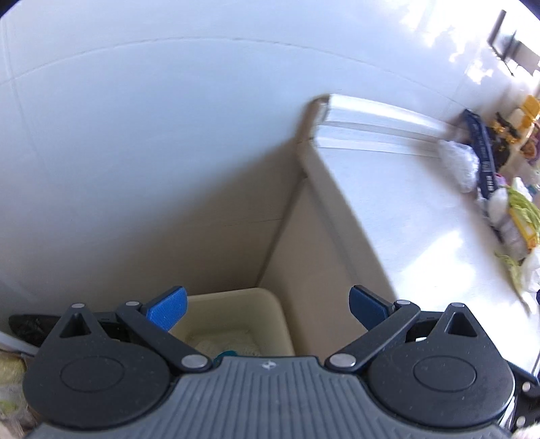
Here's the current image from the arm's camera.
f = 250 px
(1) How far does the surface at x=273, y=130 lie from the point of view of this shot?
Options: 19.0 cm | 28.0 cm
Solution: 28.0 cm
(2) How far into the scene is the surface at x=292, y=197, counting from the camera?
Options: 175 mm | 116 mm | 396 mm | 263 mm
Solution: 396 mm
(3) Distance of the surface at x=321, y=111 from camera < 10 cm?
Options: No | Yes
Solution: No
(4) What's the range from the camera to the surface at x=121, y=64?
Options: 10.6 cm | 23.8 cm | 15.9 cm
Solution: 15.9 cm
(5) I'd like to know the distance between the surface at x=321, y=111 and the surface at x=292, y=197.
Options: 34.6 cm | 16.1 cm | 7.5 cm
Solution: 16.1 cm
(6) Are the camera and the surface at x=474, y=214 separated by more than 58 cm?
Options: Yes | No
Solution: No
